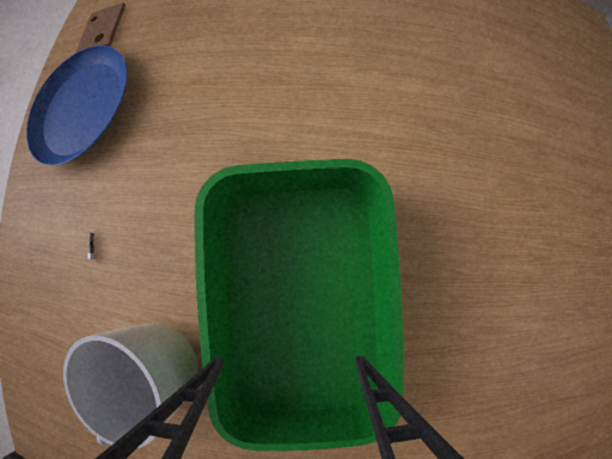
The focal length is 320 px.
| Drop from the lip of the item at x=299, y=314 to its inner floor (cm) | 6.1 cm |
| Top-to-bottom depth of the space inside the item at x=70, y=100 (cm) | 1.7 cm |
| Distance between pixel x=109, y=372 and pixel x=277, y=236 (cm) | 20.7 cm |
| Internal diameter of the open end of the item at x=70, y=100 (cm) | 16.2 cm |
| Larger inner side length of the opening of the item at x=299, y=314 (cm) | 20.1 cm |
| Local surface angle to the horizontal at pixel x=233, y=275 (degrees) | 0 deg |
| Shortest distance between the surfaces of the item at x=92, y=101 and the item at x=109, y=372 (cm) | 19.0 cm |
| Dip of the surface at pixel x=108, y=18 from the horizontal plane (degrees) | 0 deg |
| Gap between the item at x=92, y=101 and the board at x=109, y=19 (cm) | 1.6 cm |
